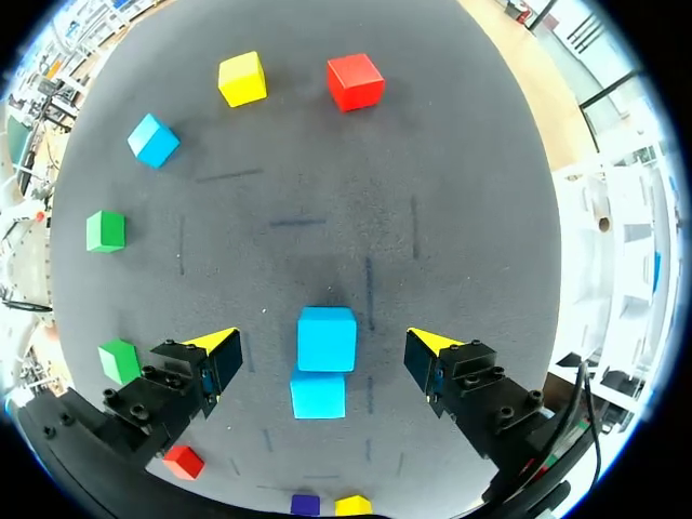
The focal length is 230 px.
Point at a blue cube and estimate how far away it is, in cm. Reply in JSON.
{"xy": [328, 330], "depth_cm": 11.0}
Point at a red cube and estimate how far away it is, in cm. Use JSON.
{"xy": [354, 80], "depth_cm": 11.6}
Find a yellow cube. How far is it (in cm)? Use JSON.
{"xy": [241, 75], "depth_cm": 11.4}
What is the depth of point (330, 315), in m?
0.12
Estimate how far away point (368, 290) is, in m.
0.14
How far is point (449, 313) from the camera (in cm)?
14.1
